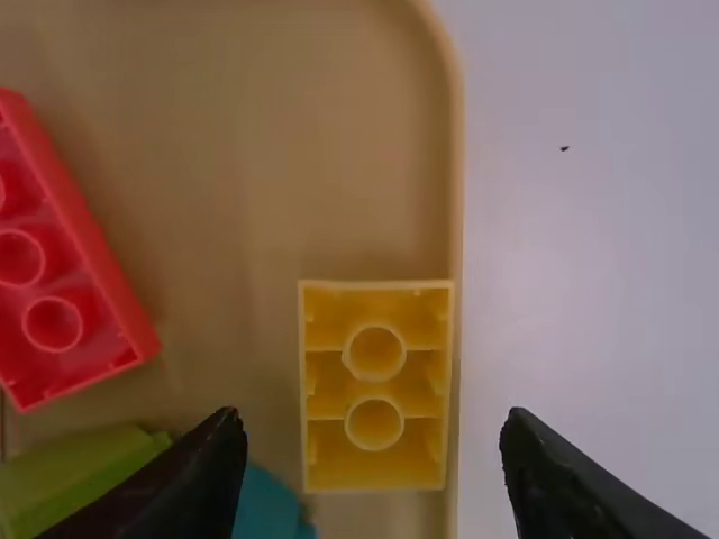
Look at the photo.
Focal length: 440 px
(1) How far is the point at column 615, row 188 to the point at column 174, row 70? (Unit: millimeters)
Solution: Approximately 110 mm
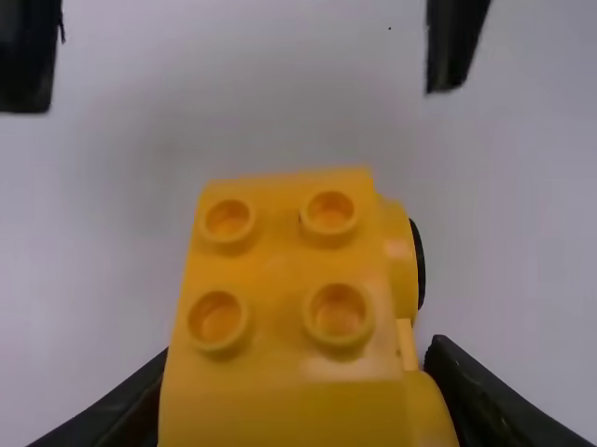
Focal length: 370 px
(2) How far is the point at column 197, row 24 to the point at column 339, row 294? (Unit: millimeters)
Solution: Approximately 221 mm
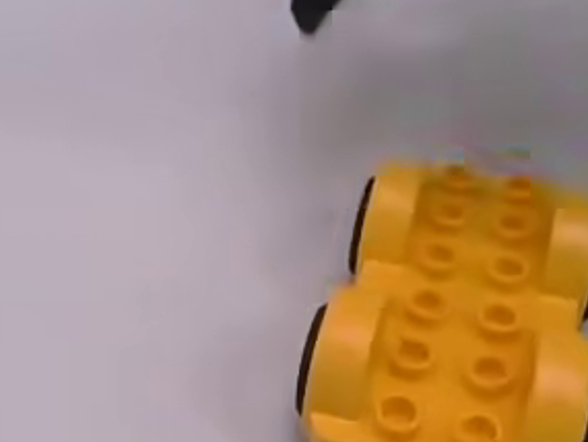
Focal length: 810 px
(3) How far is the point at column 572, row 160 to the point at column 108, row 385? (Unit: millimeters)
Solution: Approximately 164 mm
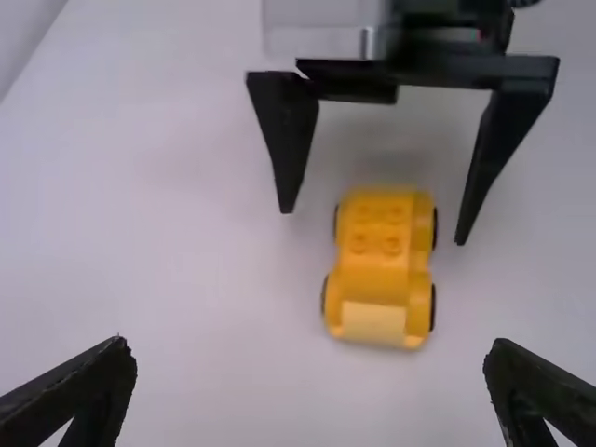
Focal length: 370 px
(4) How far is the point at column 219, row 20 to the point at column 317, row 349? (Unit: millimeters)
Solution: Approximately 348 mm
